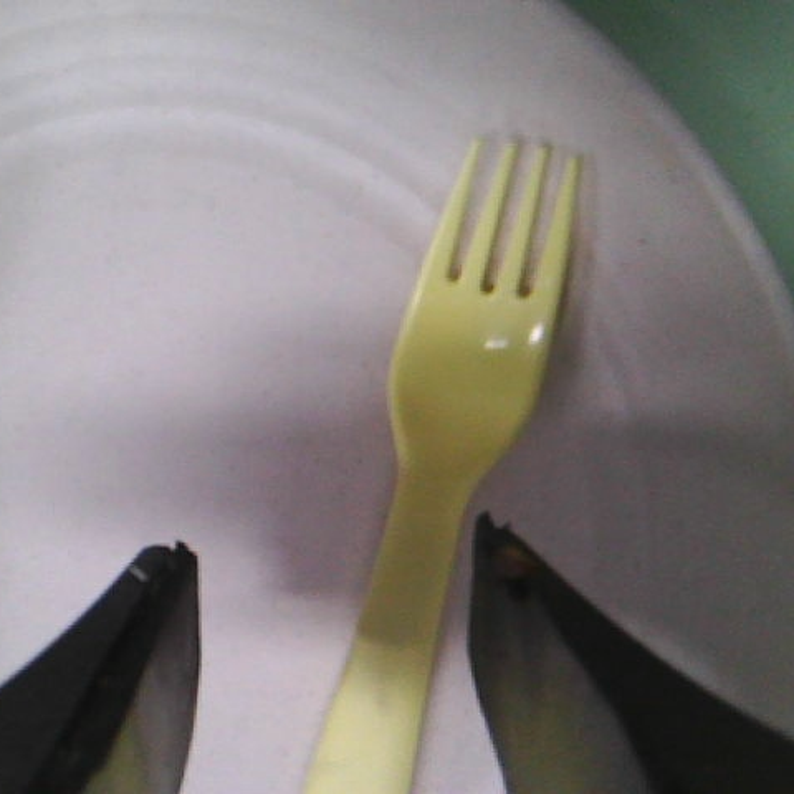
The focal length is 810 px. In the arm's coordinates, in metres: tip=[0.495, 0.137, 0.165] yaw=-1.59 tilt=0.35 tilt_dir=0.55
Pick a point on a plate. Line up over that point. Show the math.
Plate: pixel (172, 366)
Going straight down, the gripper lands at: (370, 537)
Error right in the picture: about -0.038 m
Error up in the picture: about 0.032 m
Picture right, in the arm's axes = (cos(yaw), sin(yaw)) = (cos(-1.59), sin(-1.59)) = (-0.019, -1.000)
Picture up, in the arm's axes = (-sin(yaw), cos(yaw)) = (1.000, -0.019)
Move = error right * picture right + error up * picture up = -0.038 * (-0.019, -1.000) + 0.032 * (1.000, -0.019) = (0.033, 0.037) m
Goal = tip + move = (0.495, 0.137) + (0.033, 0.037) = (0.528, 0.174) m
Length of the move = sqrt(0.033^2 + 0.037^2) = 0.050 m
Already lined up (within 0.02 m)? 0.050 >= 0.02, so no
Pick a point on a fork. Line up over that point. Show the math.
Fork: pixel (460, 449)
Going straight down, the gripper lands at: (370, 537)
Error right in the picture: about 0.017 m
Error up in the picture: about 0.017 m
Picture right, in the arm's axes = (cos(yaw), sin(yaw)) = (cos(-1.59), sin(-1.59)) = (-0.019, -1.000)
Picture up, in the arm's axes = (-sin(yaw), cos(yaw)) = (1.000, -0.019)
Move = error right * picture right + error up * picture up = 0.017 * (-0.019, -1.000) + 0.017 * (1.000, -0.019) = (0.017, -0.017) m
Goal = tip + move = (0.495, 0.137) + (0.017, -0.017) = (0.512, 0.120) m
Length of the move = sqrt(0.017^2 + (-0.017)^2) = 0.024 m
Already lined up (within 0.02 m)? 0.024 >= 0.02, so no
